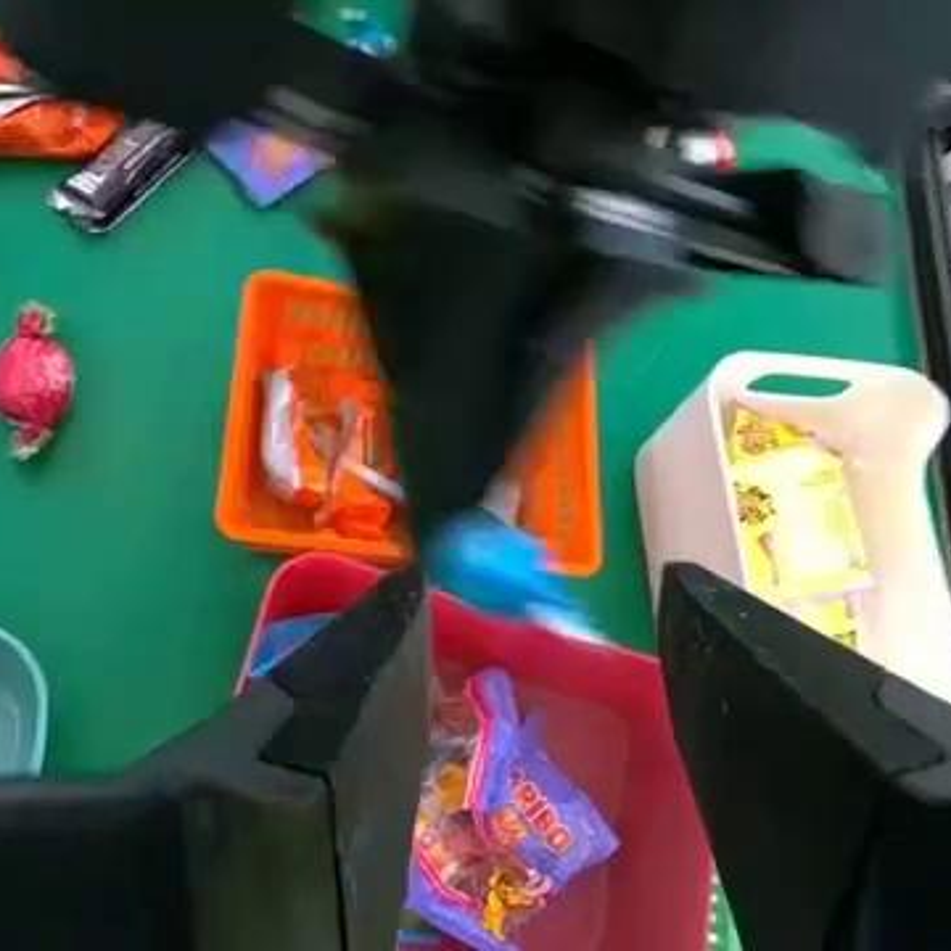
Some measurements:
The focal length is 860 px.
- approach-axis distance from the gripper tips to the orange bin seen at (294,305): 26.3 cm
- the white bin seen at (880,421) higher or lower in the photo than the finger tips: Higher
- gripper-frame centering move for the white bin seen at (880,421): Right: 19.8 cm and down: 6.9 cm
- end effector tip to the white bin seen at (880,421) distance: 37.5 cm
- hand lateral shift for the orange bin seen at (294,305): Left: 7.9 cm
